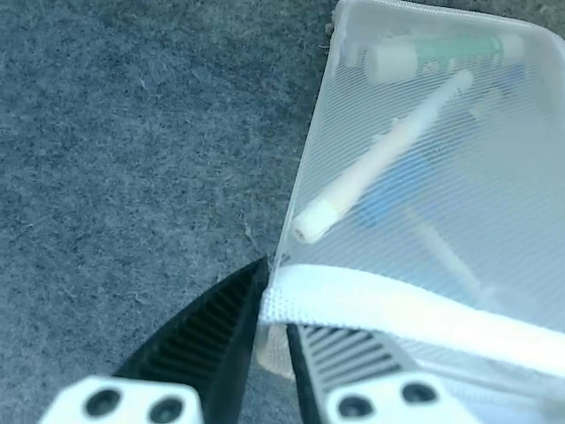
- Camera-to-pouch at (459, 222) range, in mm? Reply in plain English.
- 199mm or so.
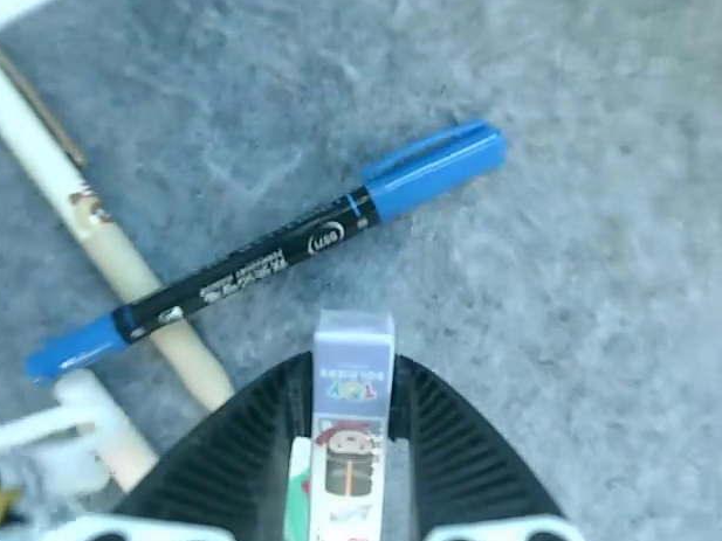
- Camera-to-point (389, 379) range, in mm? Reply in plain English.
- 113mm or so.
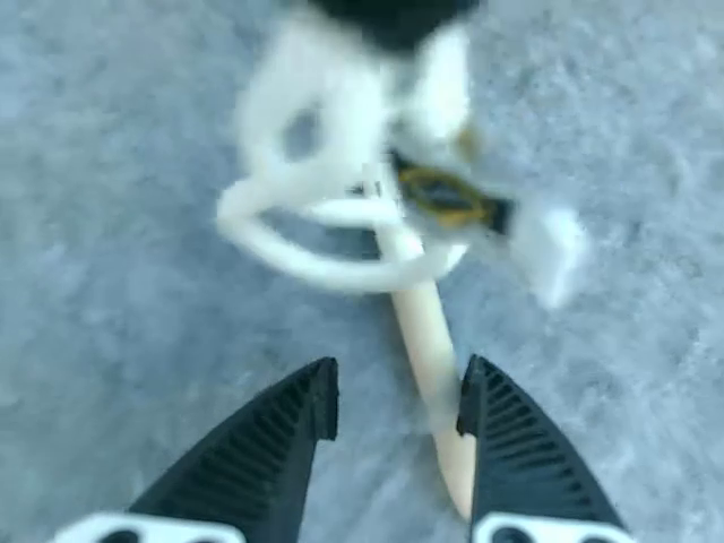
- Camera-to-cream pen at (428, 339) range, in mm? Reply in plain English.
- 129mm or so.
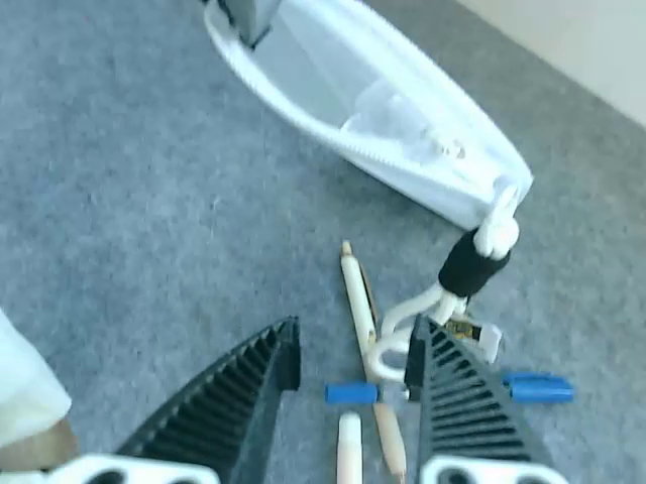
- Camera-to-slim cream pen at (355, 292) range, in mm? Reply in plain English.
- 280mm or so.
